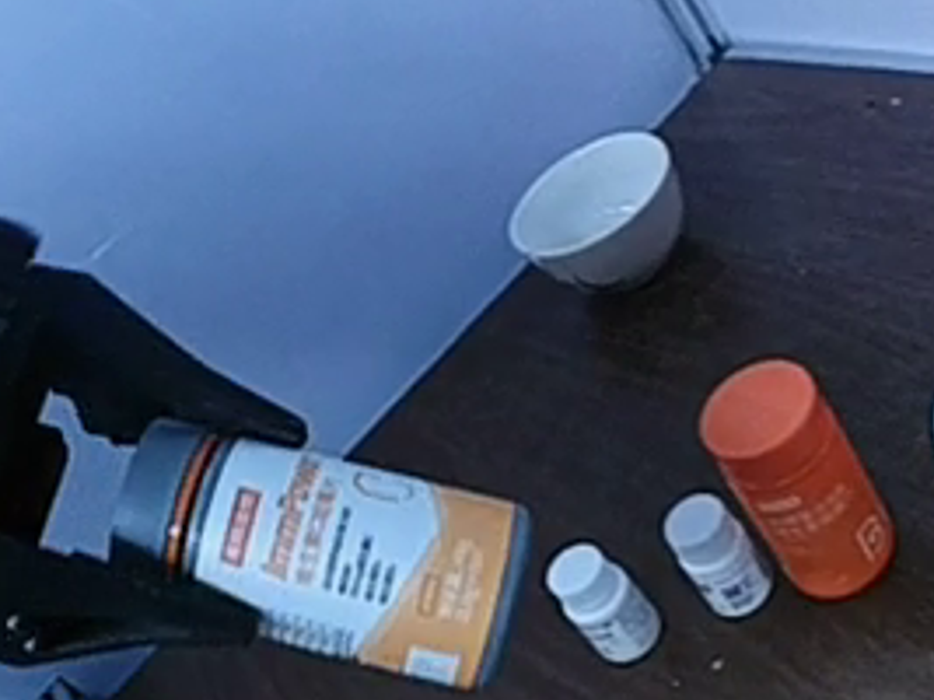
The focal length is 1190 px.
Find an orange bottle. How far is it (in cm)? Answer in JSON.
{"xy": [774, 435], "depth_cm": 45.0}
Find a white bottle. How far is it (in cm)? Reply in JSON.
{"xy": [596, 593], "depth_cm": 52.5}
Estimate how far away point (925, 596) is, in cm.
47.4
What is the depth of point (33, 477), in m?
0.329
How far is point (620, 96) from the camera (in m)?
0.945
